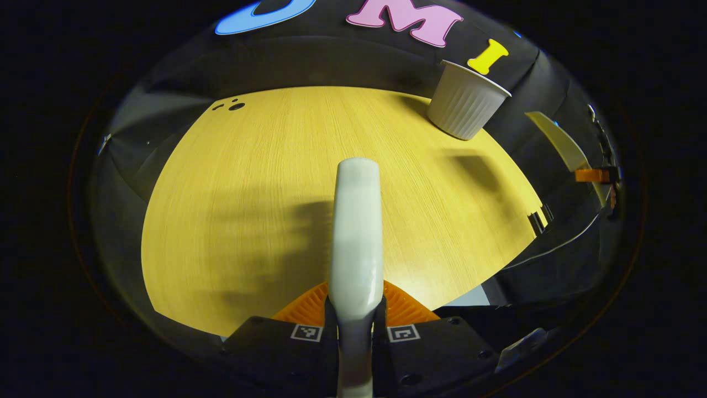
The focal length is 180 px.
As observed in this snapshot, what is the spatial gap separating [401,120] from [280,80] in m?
0.437

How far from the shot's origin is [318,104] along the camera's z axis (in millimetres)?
408

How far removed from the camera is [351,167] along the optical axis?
0.145m

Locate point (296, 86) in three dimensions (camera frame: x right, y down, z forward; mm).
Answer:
(-195, -464, 470)

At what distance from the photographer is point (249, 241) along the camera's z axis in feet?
0.653

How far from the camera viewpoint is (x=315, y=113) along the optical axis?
379 millimetres

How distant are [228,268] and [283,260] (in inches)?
3.15

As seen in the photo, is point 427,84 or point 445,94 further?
point 427,84

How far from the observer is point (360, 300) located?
0.095 m

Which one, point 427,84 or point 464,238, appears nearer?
point 464,238

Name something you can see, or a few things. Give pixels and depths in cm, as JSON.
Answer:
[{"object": "broom", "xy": [356, 231], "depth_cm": 11.8}]

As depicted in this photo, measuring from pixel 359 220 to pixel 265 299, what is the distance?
168 millimetres

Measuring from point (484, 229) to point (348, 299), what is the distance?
12.33 inches

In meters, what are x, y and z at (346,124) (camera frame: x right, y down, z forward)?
(-0.014, -0.205, 0.368)

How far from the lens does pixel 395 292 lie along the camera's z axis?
0.365 feet

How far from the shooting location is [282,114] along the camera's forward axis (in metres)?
0.361

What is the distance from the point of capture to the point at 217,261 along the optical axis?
0.172 meters

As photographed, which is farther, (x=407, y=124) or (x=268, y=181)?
(x=407, y=124)
